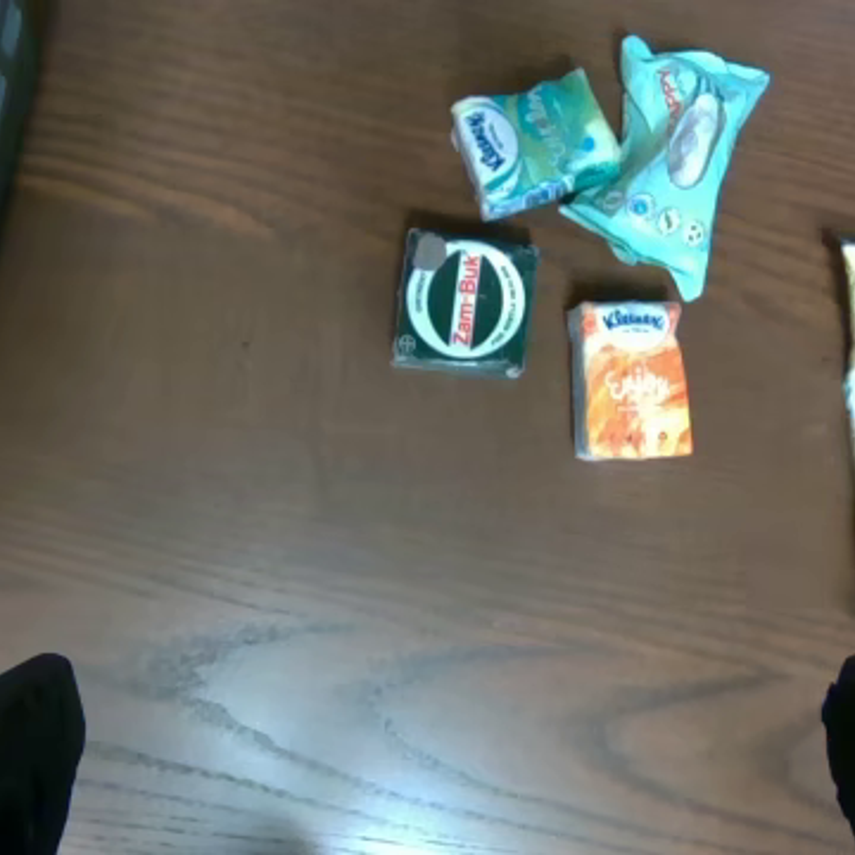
**Does the orange pack measure over 8 centimetres across? Reply YES or NO.**
NO

**Please say which way the orange pack must be moved horizontally for it to be centred in this photo.**
left

